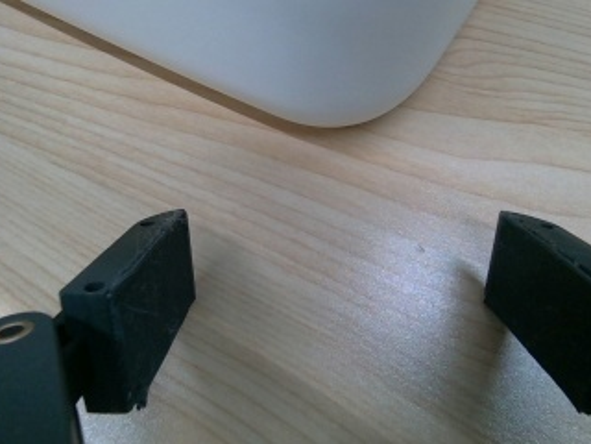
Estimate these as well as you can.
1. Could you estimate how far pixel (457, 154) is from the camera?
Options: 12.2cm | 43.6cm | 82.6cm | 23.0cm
12.2cm
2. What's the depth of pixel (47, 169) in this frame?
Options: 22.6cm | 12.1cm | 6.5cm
12.1cm
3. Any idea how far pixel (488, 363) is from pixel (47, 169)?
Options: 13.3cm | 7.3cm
13.3cm
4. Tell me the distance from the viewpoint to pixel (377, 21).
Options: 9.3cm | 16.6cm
9.3cm
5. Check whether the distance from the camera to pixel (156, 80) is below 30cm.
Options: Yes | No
Yes
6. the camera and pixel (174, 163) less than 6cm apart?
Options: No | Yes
No
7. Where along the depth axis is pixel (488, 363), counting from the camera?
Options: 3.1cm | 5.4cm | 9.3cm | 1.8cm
9.3cm
